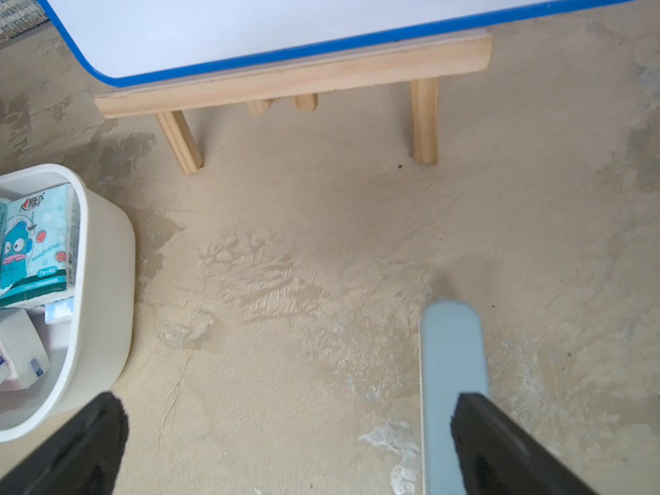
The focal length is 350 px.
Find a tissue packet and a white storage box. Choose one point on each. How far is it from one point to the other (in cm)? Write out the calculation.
Tissue packet: pixel (37, 271), depth ~ 23.9 cm
White storage box: pixel (86, 345), depth ~ 21.8 cm
Offset across the image ~ 6.0 cm
Depth offset = 23.9 - 21.8 = 2.1 cm
Straight-line distance = sqrt(offset across the image**2 + depth offset**2) = sqrt(6.0**2 + 2.1**2) = 6.4 cm
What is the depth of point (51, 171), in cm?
25.6
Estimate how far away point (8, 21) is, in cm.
44.6
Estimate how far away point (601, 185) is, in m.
0.21
